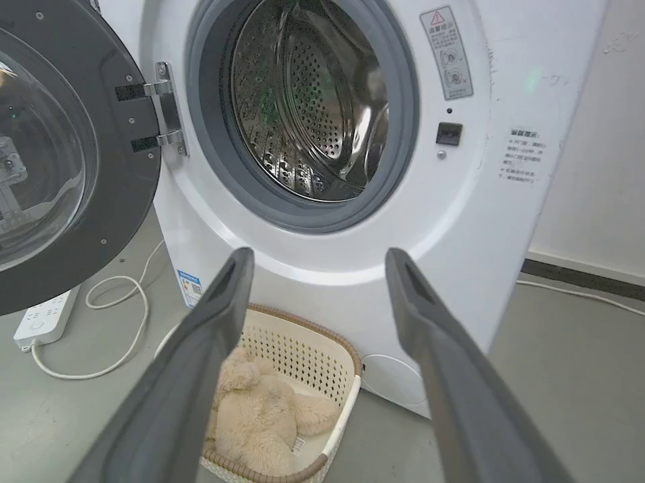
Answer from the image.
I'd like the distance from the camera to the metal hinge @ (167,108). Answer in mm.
496 mm
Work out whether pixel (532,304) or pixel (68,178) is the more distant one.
Pixel (532,304)
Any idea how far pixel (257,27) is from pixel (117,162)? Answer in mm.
289 mm
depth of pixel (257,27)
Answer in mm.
482 mm
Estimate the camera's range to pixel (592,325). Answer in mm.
753 mm
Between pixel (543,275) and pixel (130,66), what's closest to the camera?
Pixel (130,66)
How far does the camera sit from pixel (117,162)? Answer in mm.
468 mm
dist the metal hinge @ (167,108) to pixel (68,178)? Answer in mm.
174 mm
